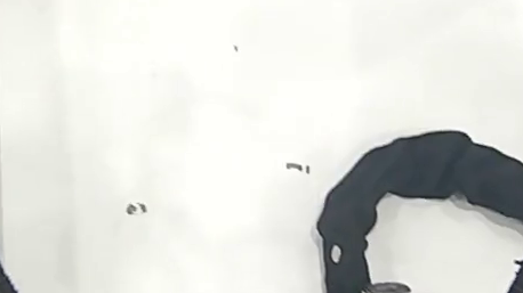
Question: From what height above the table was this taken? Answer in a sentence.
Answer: The lens's height over the table is 24.7 cm.

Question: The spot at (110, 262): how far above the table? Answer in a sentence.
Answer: Measured up from the table, the spot at (110, 262) is at 0.0 cm.

